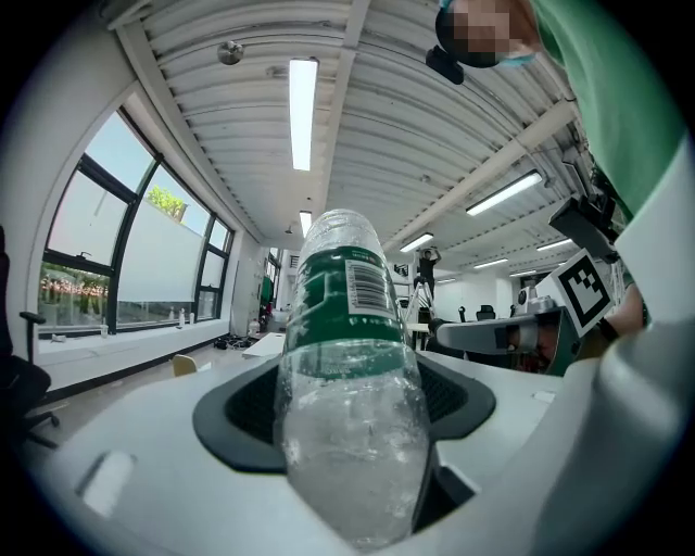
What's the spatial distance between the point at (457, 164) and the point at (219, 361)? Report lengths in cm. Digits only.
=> 427.6
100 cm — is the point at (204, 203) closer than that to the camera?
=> nope
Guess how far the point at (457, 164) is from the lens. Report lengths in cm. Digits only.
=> 159.9
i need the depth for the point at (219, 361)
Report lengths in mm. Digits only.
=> 1923
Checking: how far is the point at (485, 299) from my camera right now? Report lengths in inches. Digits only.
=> 180.0
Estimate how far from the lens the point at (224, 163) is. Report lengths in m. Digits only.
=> 1.790
